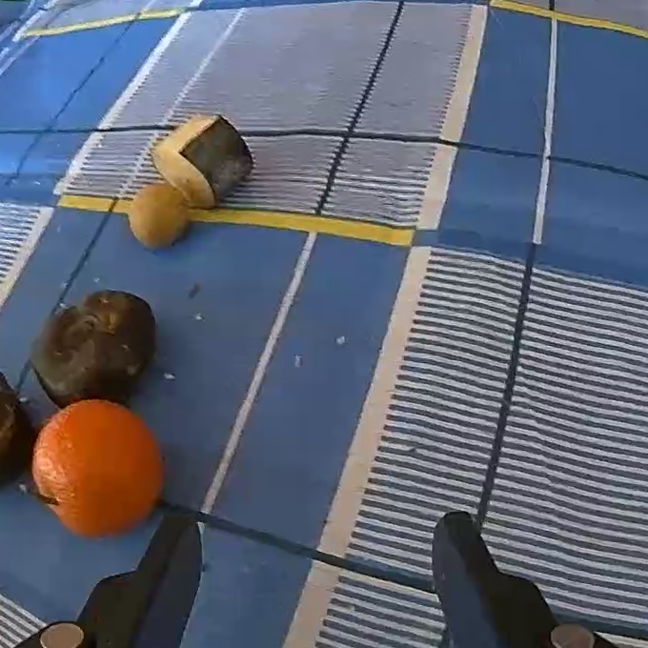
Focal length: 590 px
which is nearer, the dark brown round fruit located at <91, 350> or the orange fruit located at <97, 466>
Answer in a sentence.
For the dark brown round fruit located at <91, 350> versus the orange fruit located at <97, 466>, closer to the camera is the orange fruit.

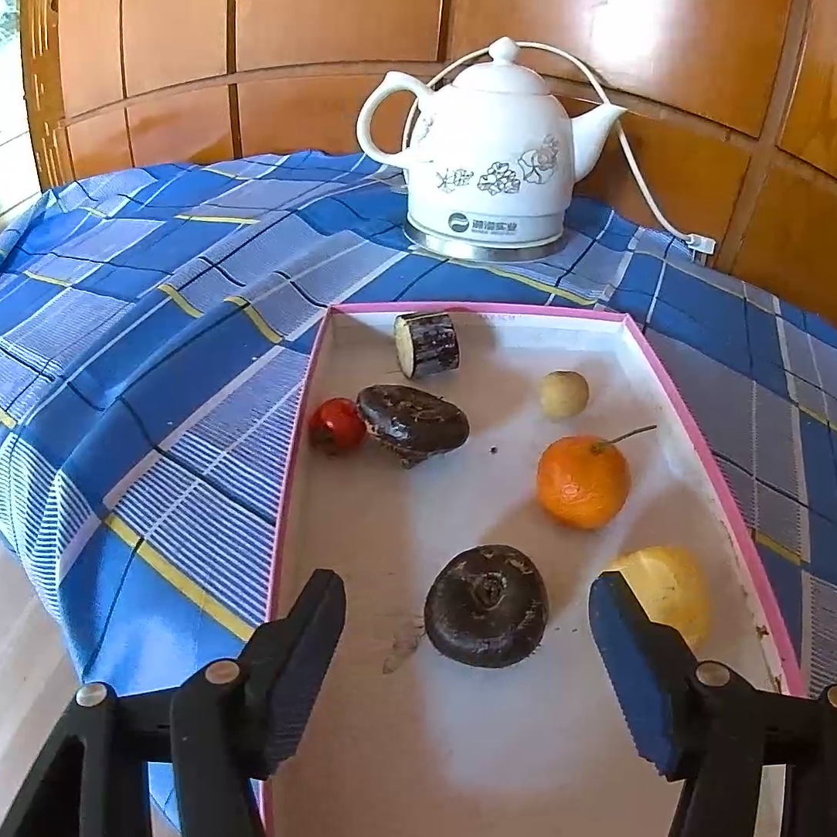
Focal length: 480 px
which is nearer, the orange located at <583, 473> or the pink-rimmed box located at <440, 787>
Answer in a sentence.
For the orange located at <583, 473> versus the pink-rimmed box located at <440, 787>, closer to the camera is the pink-rimmed box.

